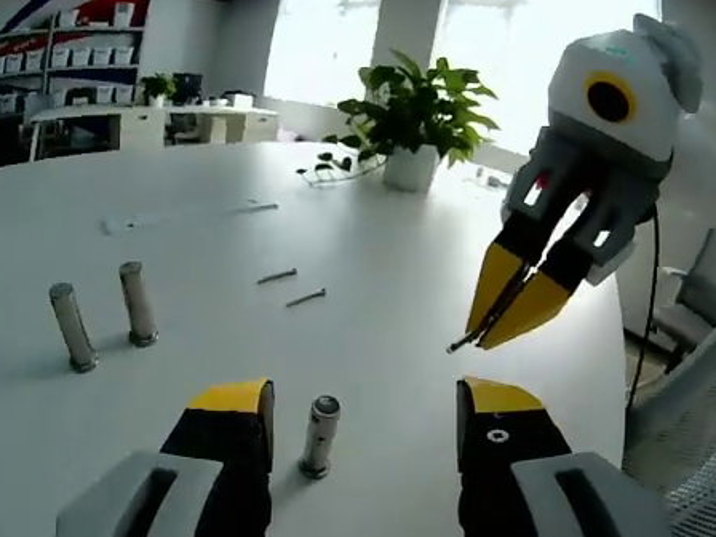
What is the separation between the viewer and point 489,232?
66.0 cm

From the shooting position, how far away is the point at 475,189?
1089 millimetres

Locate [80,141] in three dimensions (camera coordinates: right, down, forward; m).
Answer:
(-3.605, -1.530, 3.066)

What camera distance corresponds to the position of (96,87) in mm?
3301

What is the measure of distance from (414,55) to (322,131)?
137.3 cm

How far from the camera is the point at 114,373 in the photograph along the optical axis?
19.1cm

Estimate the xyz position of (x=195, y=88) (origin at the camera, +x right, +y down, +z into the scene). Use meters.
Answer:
(-1.870, -2.009, 3.161)

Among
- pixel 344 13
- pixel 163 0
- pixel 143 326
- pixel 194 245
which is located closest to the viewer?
pixel 143 326

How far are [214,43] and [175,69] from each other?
2.783ft

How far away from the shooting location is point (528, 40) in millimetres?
1864

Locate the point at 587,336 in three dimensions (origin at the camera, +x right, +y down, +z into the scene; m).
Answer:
(0.289, 0.093, 0.355)

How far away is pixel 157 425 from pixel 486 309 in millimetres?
203

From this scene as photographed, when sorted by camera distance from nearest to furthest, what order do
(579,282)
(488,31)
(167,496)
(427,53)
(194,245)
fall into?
(167,496)
(579,282)
(194,245)
(488,31)
(427,53)

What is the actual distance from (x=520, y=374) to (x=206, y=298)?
11.89 inches

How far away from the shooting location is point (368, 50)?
2.83 meters

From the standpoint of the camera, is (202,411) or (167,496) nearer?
(167,496)

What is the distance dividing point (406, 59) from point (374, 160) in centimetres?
35.5

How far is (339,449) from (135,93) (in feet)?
18.51

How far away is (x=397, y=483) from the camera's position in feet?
0.57

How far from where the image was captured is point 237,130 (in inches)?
121.52

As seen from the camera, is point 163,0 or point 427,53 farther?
point 163,0

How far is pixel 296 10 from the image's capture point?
3.30 metres
